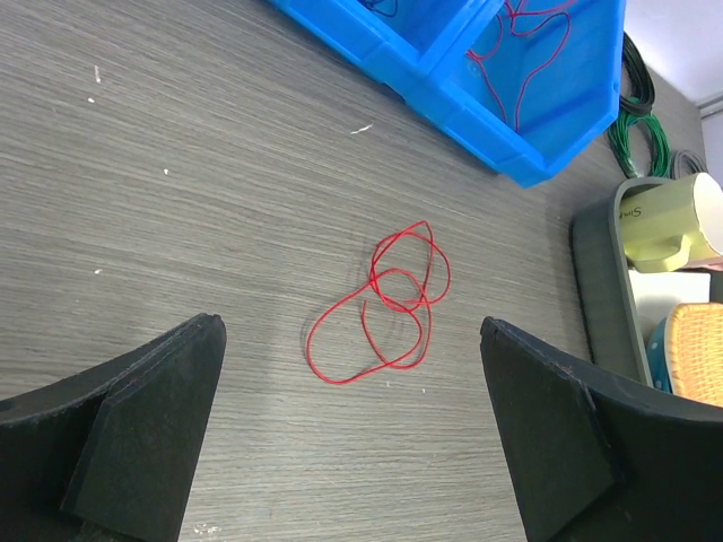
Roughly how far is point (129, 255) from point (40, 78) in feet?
0.36

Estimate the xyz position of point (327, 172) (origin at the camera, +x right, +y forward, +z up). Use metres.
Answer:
(-0.027, 0.334, 0.076)

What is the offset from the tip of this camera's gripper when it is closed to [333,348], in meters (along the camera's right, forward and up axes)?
(-0.017, 0.162, -0.034)

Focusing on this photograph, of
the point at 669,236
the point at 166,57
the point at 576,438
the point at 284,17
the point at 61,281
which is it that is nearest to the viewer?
the point at 576,438

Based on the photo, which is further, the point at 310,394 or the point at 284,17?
the point at 284,17

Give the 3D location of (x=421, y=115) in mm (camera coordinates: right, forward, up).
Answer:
(54, 399, 142)

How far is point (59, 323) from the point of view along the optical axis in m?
0.23

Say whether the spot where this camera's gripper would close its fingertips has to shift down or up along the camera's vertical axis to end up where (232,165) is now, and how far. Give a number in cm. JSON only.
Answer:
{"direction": "up", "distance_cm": 9.0}

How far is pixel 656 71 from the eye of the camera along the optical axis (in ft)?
2.41

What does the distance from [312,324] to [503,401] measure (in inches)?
7.54

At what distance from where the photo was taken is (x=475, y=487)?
355 mm

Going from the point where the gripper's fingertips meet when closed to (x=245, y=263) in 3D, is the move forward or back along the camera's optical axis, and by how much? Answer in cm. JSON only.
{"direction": "forward", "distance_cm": 13.9}

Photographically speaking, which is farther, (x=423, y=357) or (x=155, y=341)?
(x=423, y=357)

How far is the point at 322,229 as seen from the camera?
1.060 feet

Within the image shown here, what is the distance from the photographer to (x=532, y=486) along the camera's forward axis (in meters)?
0.11

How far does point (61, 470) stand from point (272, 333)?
221 mm

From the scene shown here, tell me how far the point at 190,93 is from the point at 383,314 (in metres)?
0.20

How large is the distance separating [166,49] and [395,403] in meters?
0.29

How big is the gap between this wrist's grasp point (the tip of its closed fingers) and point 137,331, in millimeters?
158

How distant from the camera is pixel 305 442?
0.943 feet

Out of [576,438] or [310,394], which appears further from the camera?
[310,394]

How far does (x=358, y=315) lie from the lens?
32.6cm

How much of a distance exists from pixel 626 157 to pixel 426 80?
37.9 cm

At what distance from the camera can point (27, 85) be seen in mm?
240

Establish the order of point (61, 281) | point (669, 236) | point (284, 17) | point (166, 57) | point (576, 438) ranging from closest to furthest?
point (576, 438) → point (61, 281) → point (166, 57) → point (284, 17) → point (669, 236)

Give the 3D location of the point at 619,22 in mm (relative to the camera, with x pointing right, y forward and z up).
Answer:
(232, 396, 227)

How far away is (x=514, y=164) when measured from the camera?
15.50 inches
